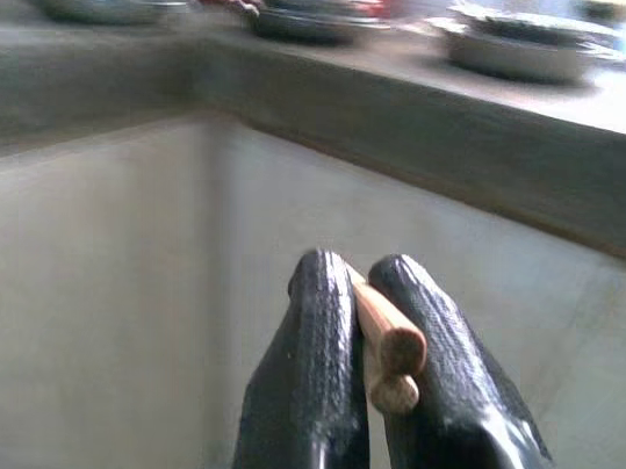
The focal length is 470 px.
**Please report the distance between the lens and the spot at [519, 310].**
approximately 42.7cm

**does the spot at [364, 339] sit closer to the lens than the spot at [115, 239] does**
yes

**How far off is the spot at [123, 83] from whoever took this picture?**
approximately 42.3cm

**how far the spot at [364, 154] from the spot at [123, 83]**
approximately 22.7cm

**Depth to the spot at [143, 100], please.**
approximately 44.6cm

**What's the distance to the spot at [470, 48] from the camera position?**
approximately 47.1cm

**How far off is the spot at [364, 154] from whoever took this picture?**
approximately 43.9cm

